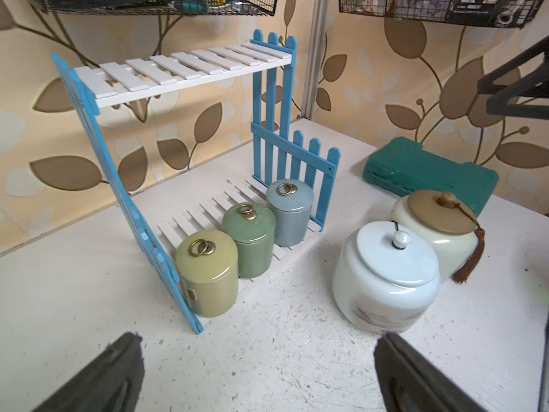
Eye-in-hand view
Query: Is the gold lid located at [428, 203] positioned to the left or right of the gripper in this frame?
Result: right
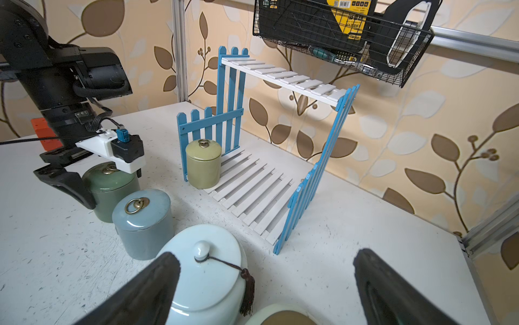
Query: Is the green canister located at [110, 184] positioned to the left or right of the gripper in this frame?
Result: left
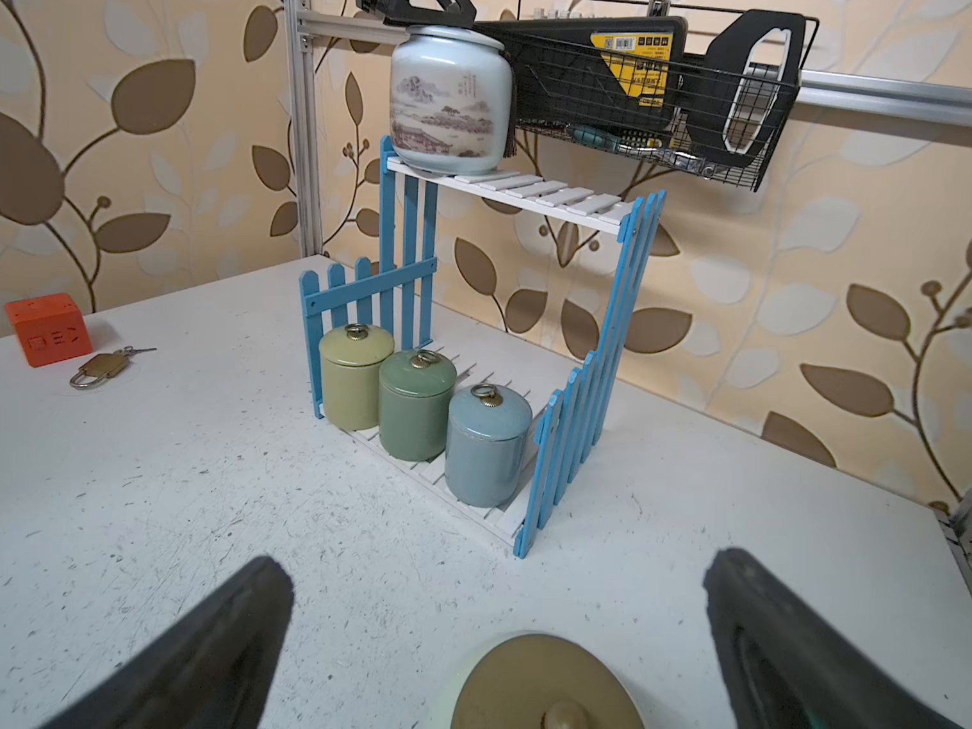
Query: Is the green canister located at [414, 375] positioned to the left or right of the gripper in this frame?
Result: left
